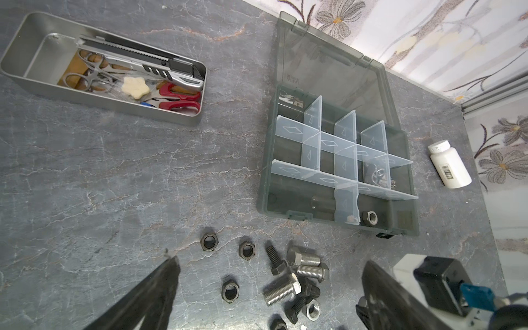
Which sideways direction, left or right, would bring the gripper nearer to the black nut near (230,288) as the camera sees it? Left
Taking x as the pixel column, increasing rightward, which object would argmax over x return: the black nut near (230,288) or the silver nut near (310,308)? The silver nut
